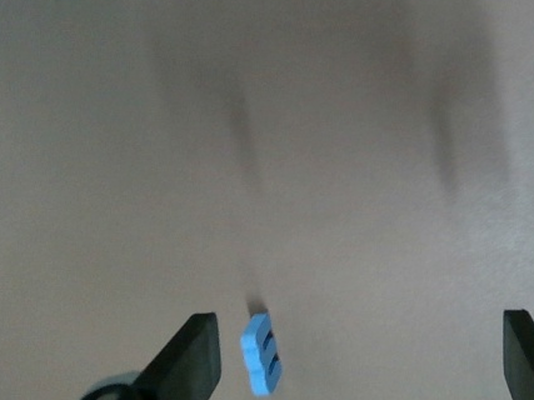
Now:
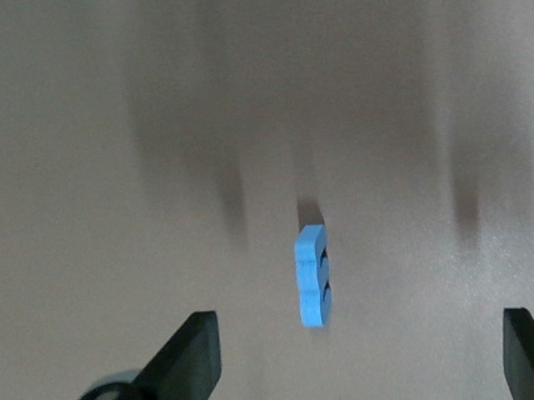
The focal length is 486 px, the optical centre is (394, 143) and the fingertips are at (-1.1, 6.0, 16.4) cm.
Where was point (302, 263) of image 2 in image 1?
[247, 350]
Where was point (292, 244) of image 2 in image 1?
[240, 334]
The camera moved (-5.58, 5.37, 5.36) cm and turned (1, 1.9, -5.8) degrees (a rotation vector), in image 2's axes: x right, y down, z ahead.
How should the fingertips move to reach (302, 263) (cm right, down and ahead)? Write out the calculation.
Match in image 1: (247, 350)
Lens distortion: small
Without the rotation = (247, 350) rotated by (-1, -1.9, 5.8) degrees = (207, 345)
Shift in x = 207 − 302 = -95 px
Pixels from centre = 207 − 394 = -187 px
Depth = (focal length × move right − pixels from centre × move ahead) / shift = (486 × (-5.58) − (-187) × 5.36) / (-95) = (-2711.88 − (-1002.32)) / (-95) = -1709.56 / (-95) = 18.0 cm
Right of the camera = (x − centre x) × depth / focal length = (302 − 394) × 18.0 / 486 = -3.4 cm
Down from the camera = (y − centre y) × depth / focal length = (263 − 143) × 18.0 / 486 = 4.4 cm
From the fingertips = (right, down, depth) − fingertips = (-3.4, 4.4, 18.0) − (-1.1, 6.0, 16.4) = (-2.3, -1.6, 1.6) cm
Between the fingers? no
